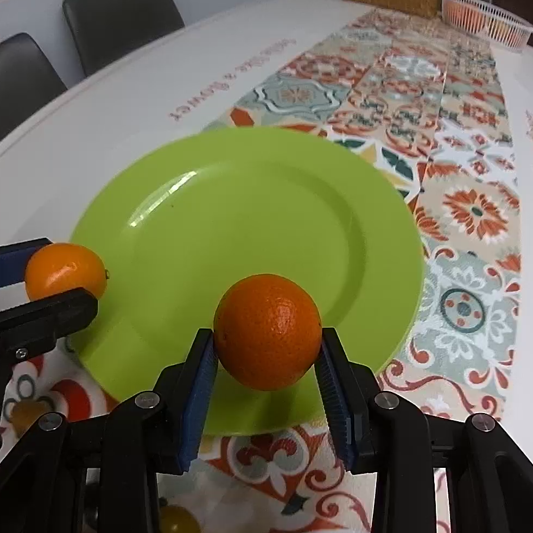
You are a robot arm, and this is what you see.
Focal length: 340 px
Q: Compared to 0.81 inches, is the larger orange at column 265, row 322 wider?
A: Yes
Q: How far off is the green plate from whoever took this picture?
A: 8.9 inches
